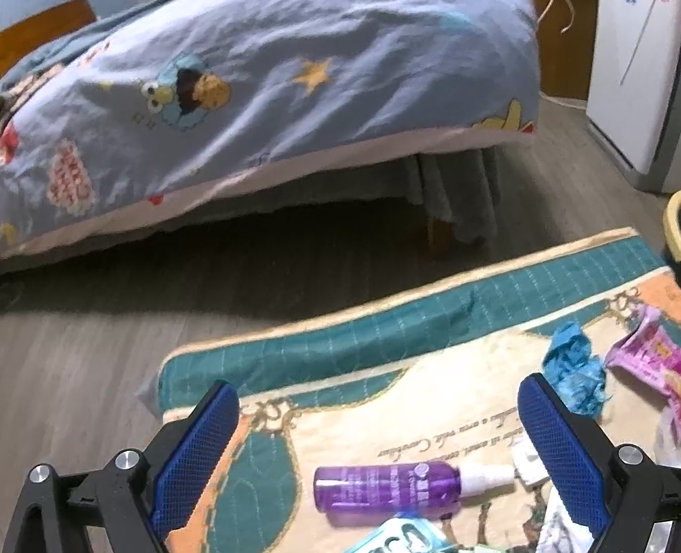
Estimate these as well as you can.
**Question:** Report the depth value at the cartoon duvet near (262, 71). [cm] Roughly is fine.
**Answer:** 41 cm.

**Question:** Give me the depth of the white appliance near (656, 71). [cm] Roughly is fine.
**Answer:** 48 cm.

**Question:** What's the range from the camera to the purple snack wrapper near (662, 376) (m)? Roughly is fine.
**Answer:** 0.19 m.

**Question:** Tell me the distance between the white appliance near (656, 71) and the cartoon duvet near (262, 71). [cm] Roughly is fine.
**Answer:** 84 cm.

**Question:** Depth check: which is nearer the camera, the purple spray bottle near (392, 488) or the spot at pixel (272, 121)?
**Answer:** The purple spray bottle near (392, 488).

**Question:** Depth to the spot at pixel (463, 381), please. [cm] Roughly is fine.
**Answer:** 25 cm.

